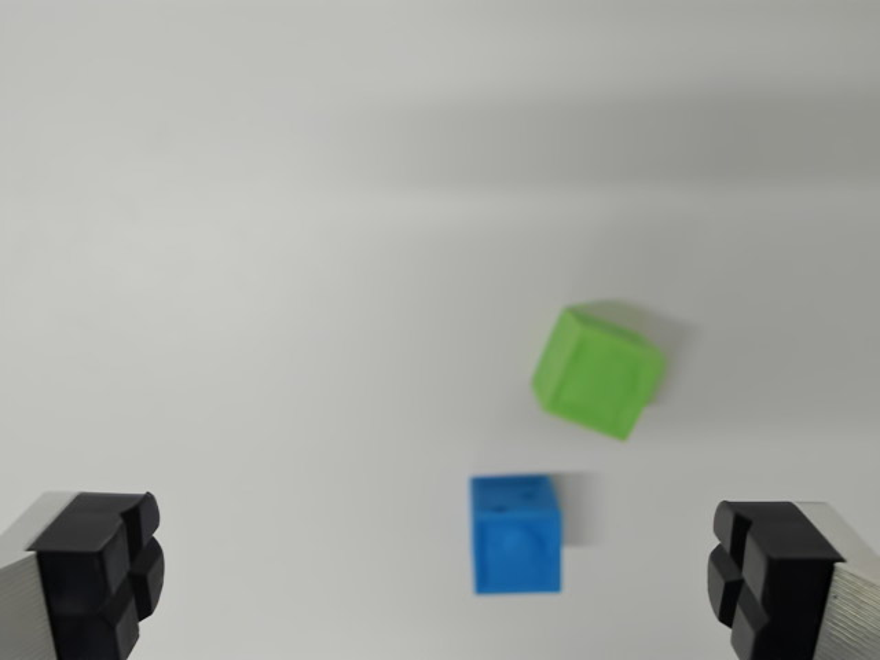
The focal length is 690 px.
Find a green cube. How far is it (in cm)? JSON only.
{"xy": [597, 371], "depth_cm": 40.5}
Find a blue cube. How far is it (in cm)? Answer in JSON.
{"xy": [516, 534], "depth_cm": 42.7}
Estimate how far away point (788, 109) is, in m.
0.423
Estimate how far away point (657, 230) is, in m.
0.437
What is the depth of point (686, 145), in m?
0.427
